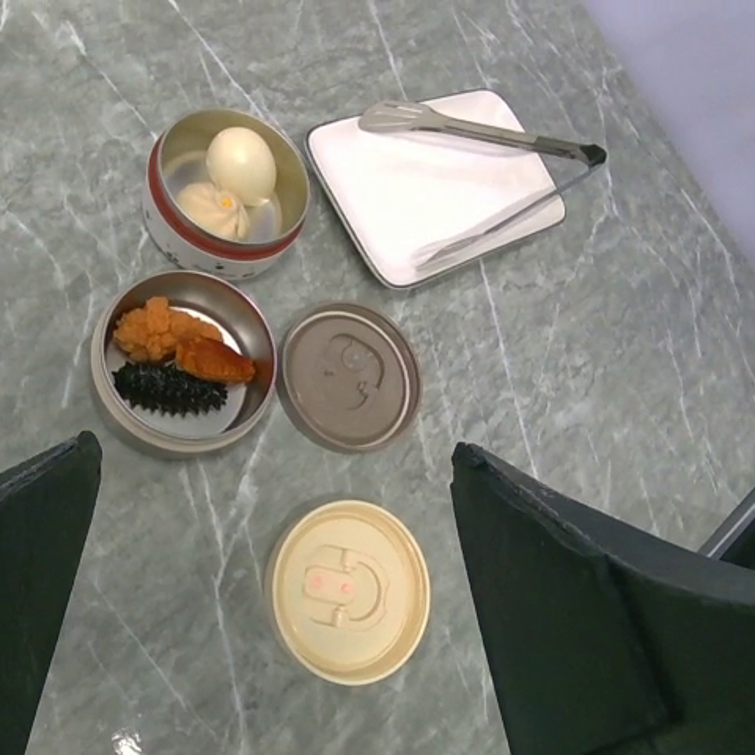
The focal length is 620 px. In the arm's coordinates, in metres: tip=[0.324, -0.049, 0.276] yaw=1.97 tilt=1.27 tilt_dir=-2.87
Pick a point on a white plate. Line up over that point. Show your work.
White plate: pixel (406, 192)
Spot straight below the gripper: (134, 551)
Gap right in the picture ≈ 0.201 m
Gap up in the picture ≈ 0.315 m
Picture right, in the arm's axes = (cos(yaw), sin(yaw)) = (cos(1.97), sin(1.97)) = (-0.389, 0.921)
Picture up, in the arm's axes = (-sin(yaw), cos(yaw)) = (-0.921, -0.389)
Move = gap right · picture right + gap up · picture up = 0.201 · (-0.389, 0.921) + 0.315 · (-0.921, -0.389) = (-0.368, 0.063) m
Goal = tip + move = (0.324, -0.049) + (-0.368, 0.063) = (-0.044, 0.014) m
Length of the move = √((-0.368)² + 0.063²) = 0.373 m
Lined up before the move (within 0.02 m)? 0.373 ≥ 0.02, so no
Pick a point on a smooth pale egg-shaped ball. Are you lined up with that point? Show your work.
Smooth pale egg-shaped ball: pixel (239, 156)
Spot straight below the gripper: (134, 551)
Gap right in the picture ≈ 0.039 m
Gap up in the picture ≈ 0.269 m
Picture right, in the arm's axes = (cos(yaw), sin(yaw)) = (cos(1.97), sin(1.97)) = (-0.389, 0.921)
Picture up, in the arm's axes = (-sin(yaw), cos(yaw)) = (-0.921, -0.389)
Move = gap right · picture right + gap up · picture up = 0.039 · (-0.389, 0.921) + 0.269 · (-0.921, -0.389) = (-0.263, -0.069) m
Goal = tip + move = (0.324, -0.049) + (-0.263, -0.069) = (0.061, -0.118) m
Length of the move = √((-0.263)² + (-0.069)²) = 0.272 m
Lined up (within 0.02 m)? 0.272 ≥ 0.02, so no
